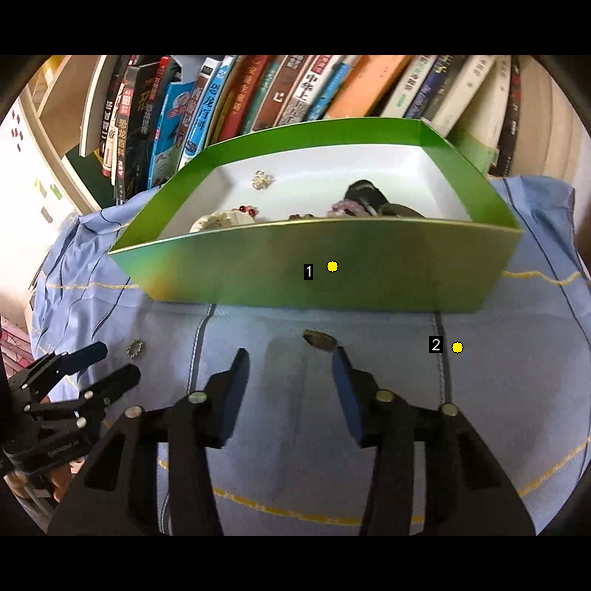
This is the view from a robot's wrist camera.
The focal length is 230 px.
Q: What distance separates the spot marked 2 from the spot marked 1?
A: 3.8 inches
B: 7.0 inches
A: A: 3.8 inches
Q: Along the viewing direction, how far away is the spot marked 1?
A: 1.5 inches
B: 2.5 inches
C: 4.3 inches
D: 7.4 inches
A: C: 4.3 inches
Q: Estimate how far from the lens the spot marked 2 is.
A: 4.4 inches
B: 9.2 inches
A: A: 4.4 inches
